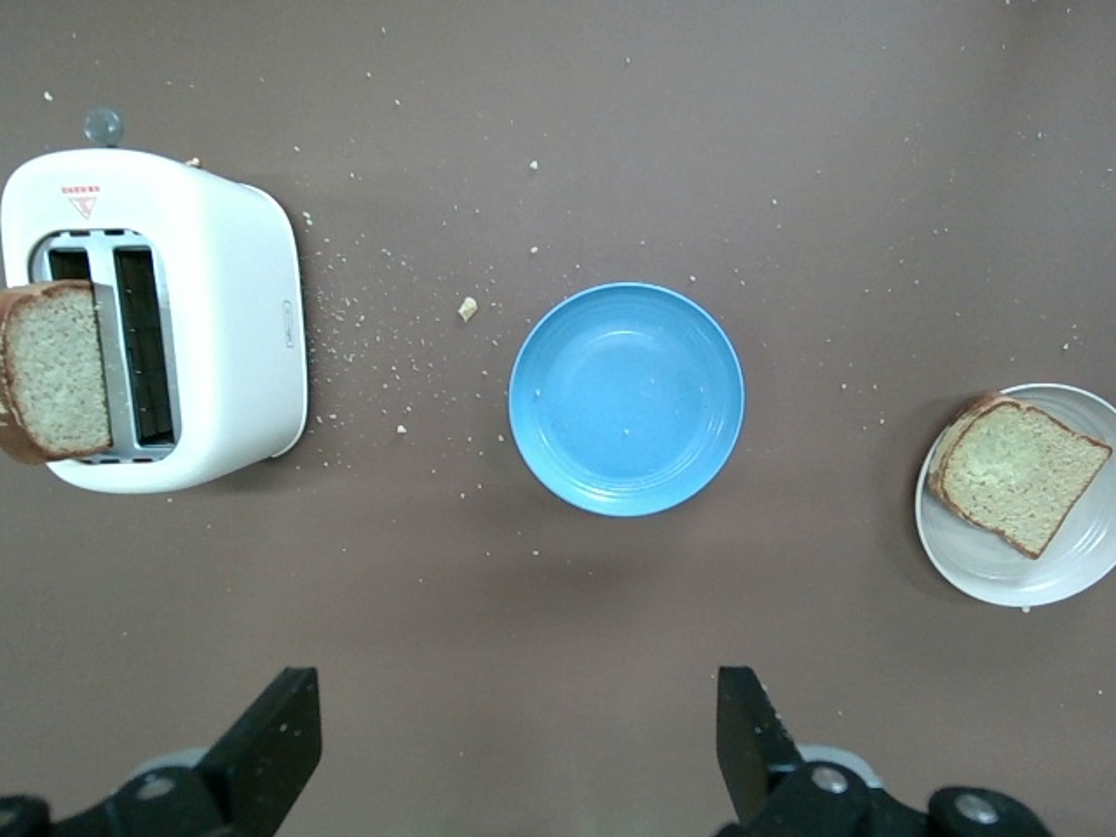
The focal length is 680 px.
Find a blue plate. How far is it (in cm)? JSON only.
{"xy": [625, 393], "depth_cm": 58.5}
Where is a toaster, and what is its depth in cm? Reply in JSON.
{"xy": [187, 257], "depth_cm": 42.5}
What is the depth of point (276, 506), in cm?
61.4
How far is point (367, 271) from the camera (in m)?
0.579
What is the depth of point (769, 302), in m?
0.577
